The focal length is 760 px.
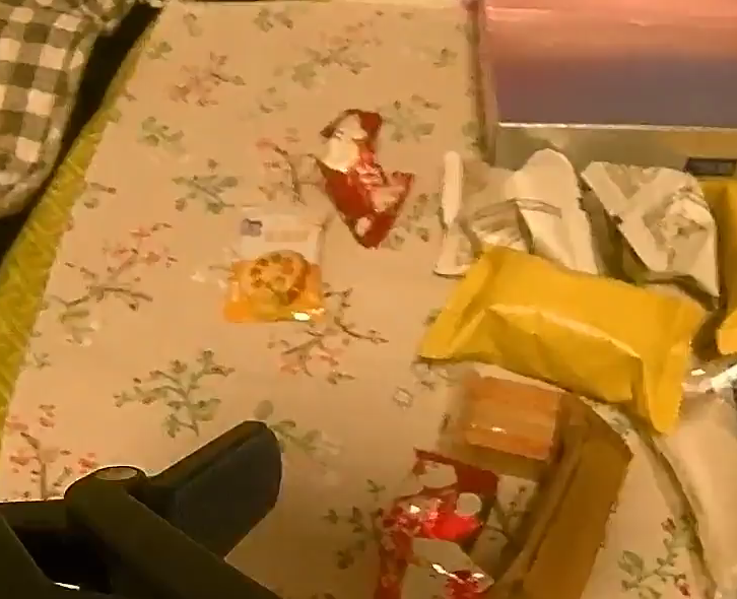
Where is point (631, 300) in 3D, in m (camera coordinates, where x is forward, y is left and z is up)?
(0.322, -0.116, -0.001)

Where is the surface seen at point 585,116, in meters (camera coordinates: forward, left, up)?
(0.449, -0.133, 0.114)

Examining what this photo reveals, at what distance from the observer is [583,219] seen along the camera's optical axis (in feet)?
1.190

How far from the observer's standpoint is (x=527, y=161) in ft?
1.238

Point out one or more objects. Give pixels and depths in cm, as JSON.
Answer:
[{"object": "red wrapped candy", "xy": [424, 547], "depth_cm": 26.8}]

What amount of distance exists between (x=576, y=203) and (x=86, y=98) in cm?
33.7

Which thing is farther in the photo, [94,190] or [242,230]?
[94,190]

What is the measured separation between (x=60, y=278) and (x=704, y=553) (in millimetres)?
340

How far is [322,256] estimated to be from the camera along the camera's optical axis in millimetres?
393

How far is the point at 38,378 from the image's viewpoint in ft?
1.144

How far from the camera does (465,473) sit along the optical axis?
0.296m

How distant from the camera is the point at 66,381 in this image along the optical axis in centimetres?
34.8

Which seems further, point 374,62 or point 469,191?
point 374,62

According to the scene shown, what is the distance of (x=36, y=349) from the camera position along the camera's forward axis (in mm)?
359

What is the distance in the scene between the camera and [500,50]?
496 mm

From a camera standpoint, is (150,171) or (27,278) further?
(150,171)

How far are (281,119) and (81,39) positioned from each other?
0.145m

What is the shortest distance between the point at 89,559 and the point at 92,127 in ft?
1.391
